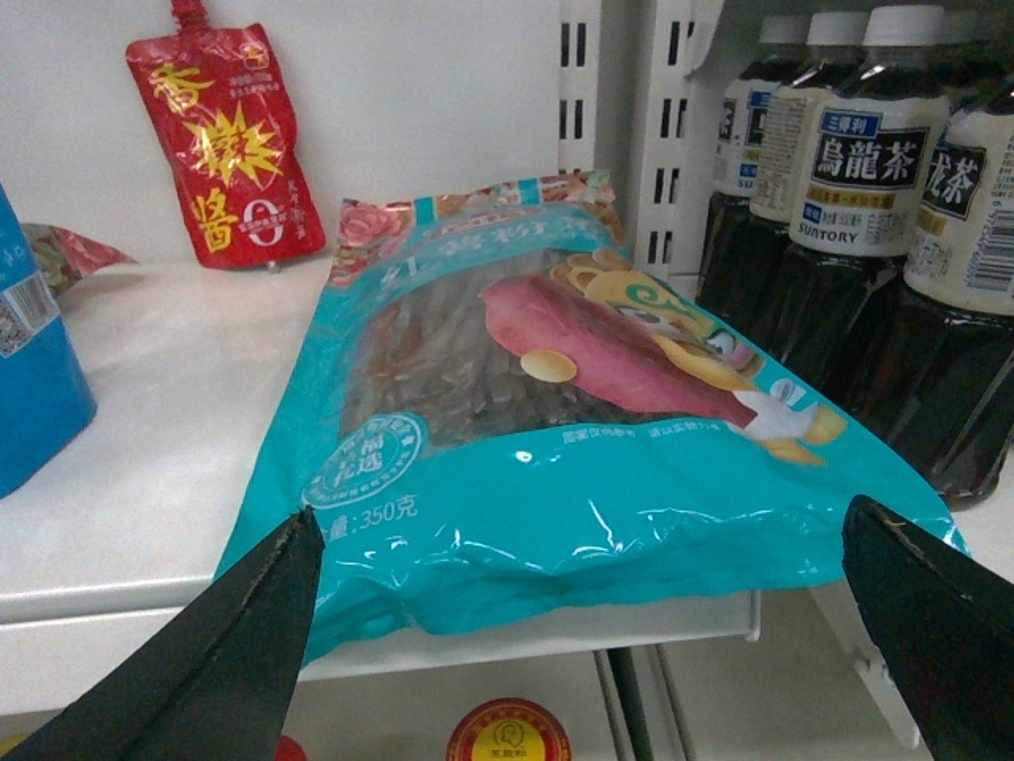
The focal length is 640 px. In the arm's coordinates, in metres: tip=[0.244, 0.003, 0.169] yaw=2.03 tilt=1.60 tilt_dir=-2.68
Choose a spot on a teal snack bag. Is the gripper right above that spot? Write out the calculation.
Teal snack bag: at (555, 430)
Spot straight below the gripper: below the picture
Error right in the picture ≈ 0.001 m
Error up in the picture ≈ 0.091 m
Picture right, in the arm's axes = (cos(yaw), sin(yaw)) = (cos(2.03), sin(2.03)) = (-0.443, 0.896)
Picture up, in the arm's axes = (-sin(yaw), cos(yaw)) = (-0.896, -0.443)
Move = error right · picture right + error up · picture up = 0.001 · (-0.443, 0.896) + 0.091 · (-0.896, -0.443) = (-0.082, -0.039) m
Goal = tip + move = (0.244, 0.003) + (-0.082, -0.039) = (0.162, -0.036) m
Distance to move = √((-0.082)² + (-0.039)²) = 0.091 m
Lined up (within 0.02 m)? 0.091 ≥ 0.02, so no
